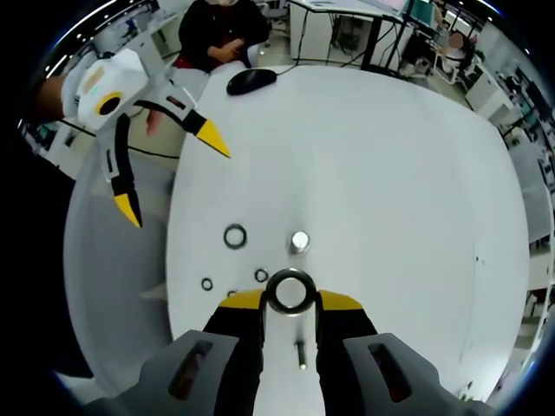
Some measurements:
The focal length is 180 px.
For pixel x=381, y=266 and the large bolt @ x=299, y=241, whose distance to the camera is larger? pixel x=381, y=266
In this picture, how far from the camera is pixel x=246, y=200? approx. 0.256 metres
Find the distance between the small bolt @ x=301, y=354 and the large washer @ x=290, y=291. approx. 0.085 metres
